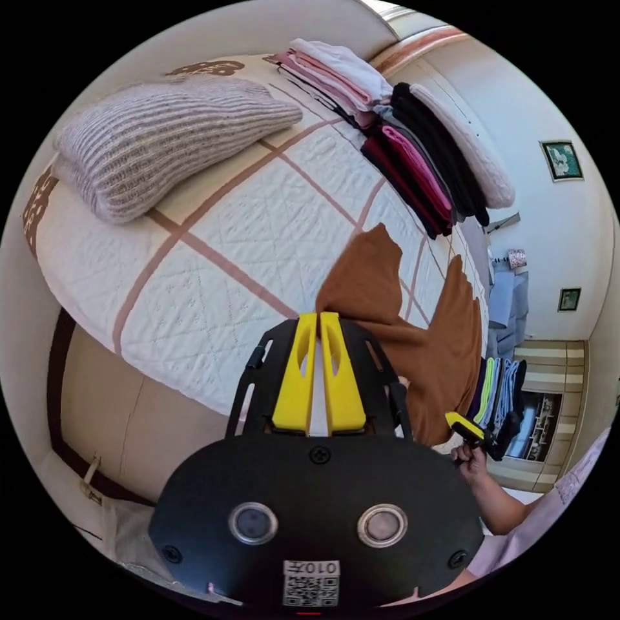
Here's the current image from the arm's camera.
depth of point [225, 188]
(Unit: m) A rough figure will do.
0.18 m.
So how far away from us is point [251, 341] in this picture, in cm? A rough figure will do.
20 cm.
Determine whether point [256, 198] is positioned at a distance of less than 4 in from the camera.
No.
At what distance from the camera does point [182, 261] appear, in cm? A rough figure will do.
16 cm.
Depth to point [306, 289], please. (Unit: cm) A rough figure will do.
24 cm.
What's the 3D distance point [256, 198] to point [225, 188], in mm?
44 mm.
